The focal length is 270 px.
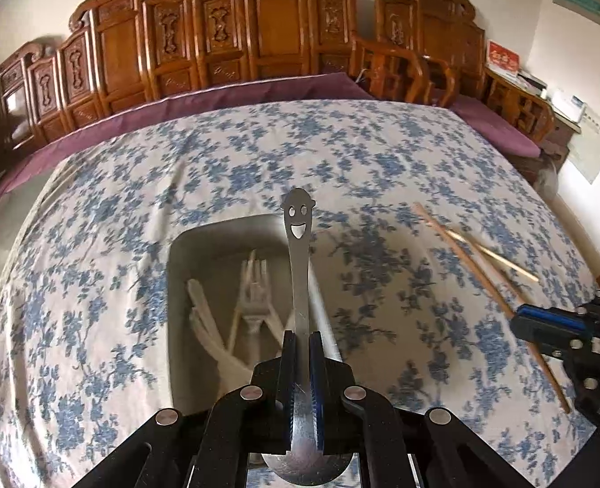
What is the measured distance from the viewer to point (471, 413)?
18.2 centimetres

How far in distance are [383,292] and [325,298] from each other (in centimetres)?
6.1

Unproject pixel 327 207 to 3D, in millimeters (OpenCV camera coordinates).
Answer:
(35, -46, 342)

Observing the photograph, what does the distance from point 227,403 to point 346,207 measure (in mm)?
302

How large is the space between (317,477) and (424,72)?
34.42 inches

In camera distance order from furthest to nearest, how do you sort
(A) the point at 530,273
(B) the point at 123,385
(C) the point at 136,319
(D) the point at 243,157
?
(D) the point at 243,157
(A) the point at 530,273
(C) the point at 136,319
(B) the point at 123,385

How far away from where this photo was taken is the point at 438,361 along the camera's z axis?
21.9 centimetres

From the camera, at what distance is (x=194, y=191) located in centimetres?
36.4

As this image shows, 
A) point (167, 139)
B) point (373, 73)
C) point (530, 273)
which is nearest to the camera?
point (530, 273)

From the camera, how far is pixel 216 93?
92.6 cm

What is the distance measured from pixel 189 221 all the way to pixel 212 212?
0.104ft

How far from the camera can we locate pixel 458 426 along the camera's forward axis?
0.179 feet

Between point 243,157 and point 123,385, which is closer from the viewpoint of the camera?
point 123,385

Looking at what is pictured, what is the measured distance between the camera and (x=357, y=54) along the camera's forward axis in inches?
38.40

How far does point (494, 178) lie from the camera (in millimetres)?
429

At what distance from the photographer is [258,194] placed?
0.36m

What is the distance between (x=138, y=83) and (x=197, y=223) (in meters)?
1.08

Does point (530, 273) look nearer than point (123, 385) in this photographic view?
No

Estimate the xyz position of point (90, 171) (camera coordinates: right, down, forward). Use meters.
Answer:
(-0.428, -0.161, 0.426)

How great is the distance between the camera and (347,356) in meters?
0.23

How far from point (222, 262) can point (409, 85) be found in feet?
2.79

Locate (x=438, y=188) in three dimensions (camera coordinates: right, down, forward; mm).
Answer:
(216, -92, 385)

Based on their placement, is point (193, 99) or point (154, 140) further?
point (193, 99)
